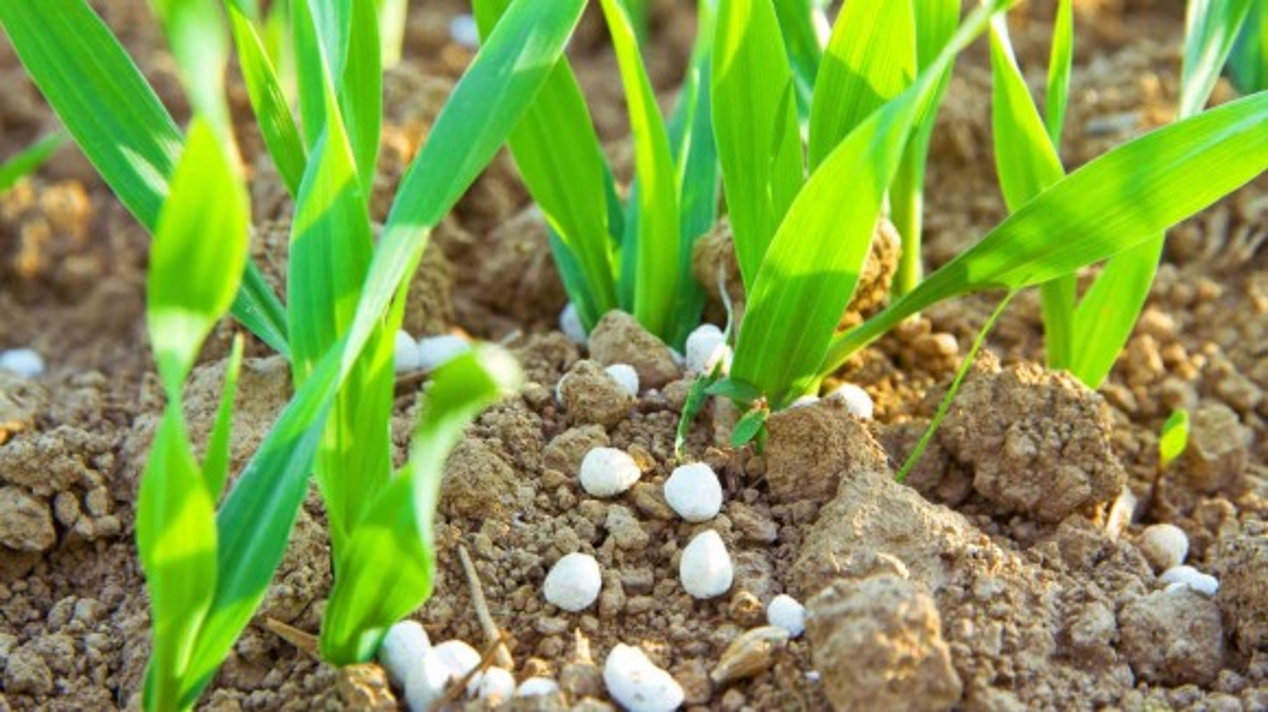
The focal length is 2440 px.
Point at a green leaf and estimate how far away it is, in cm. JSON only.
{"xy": [331, 317], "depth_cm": 18.0}
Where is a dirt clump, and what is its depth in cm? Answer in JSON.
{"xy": [729, 276], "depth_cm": 21.5}
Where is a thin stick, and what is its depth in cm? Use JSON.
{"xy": [484, 610], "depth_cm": 18.6}
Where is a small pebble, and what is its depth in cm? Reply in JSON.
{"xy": [750, 654], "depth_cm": 18.1}
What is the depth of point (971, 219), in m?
0.248
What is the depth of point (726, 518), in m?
0.194
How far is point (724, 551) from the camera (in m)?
0.189
